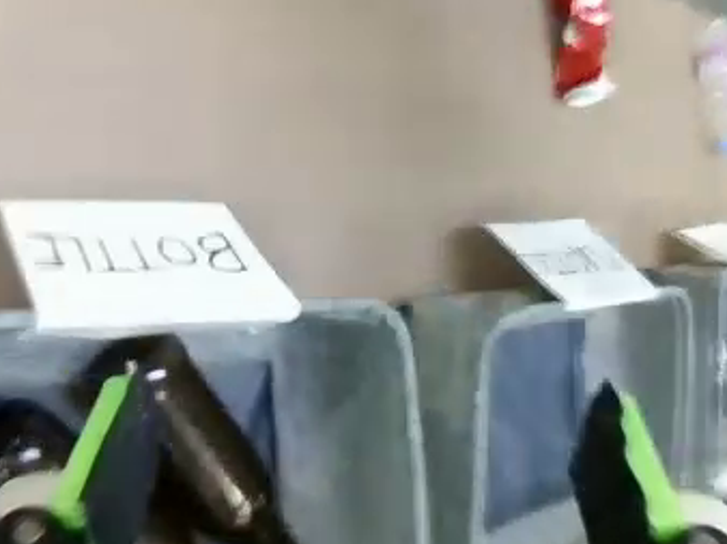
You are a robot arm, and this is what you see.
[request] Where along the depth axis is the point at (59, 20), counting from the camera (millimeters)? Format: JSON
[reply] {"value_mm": 395}
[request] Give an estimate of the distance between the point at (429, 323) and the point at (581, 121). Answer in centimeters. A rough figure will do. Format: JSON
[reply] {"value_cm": 32}
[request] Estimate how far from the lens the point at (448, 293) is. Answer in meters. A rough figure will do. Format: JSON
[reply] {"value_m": 0.59}
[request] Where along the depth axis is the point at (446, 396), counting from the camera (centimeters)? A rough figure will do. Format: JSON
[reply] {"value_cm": 48}
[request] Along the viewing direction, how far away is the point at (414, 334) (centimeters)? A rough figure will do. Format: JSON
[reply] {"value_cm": 52}
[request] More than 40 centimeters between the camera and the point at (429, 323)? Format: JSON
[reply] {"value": true}
